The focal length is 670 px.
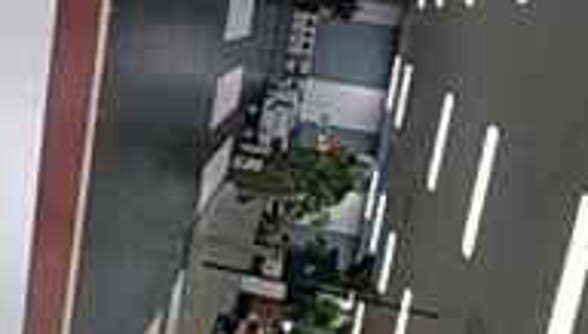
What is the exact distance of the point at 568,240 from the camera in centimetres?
446.0

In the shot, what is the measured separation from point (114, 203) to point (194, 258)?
10.173 ft

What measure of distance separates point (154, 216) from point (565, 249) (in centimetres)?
281.1

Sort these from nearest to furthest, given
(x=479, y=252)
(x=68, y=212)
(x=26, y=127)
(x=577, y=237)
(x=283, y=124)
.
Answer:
(x=26, y=127)
(x=68, y=212)
(x=577, y=237)
(x=479, y=252)
(x=283, y=124)

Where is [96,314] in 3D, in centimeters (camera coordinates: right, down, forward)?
(-119.0, 88.2, 396.8)

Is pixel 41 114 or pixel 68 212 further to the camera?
pixel 68 212

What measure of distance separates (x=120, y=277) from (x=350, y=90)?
9.144 metres

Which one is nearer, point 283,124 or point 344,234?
point 283,124

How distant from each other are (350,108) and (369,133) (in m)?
0.667

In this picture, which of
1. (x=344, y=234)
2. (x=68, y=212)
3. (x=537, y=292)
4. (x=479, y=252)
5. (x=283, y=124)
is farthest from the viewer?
(x=344, y=234)

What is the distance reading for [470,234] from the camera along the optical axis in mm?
6683

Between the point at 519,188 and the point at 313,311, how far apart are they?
6.568 meters

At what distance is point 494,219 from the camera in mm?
6065

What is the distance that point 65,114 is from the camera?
112.02 inches

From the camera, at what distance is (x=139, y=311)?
507.4 cm

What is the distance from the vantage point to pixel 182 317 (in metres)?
6.843

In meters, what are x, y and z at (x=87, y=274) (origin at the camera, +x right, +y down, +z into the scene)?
(-1.151, 0.596, 3.646)

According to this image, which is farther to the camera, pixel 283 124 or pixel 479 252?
pixel 283 124

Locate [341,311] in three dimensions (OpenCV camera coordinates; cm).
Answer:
(75.0, 240.7, 1174.1)

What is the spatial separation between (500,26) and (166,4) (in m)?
4.029

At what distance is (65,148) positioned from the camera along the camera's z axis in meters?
2.930

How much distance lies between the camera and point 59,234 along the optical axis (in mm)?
3072

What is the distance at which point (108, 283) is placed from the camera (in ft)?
13.457
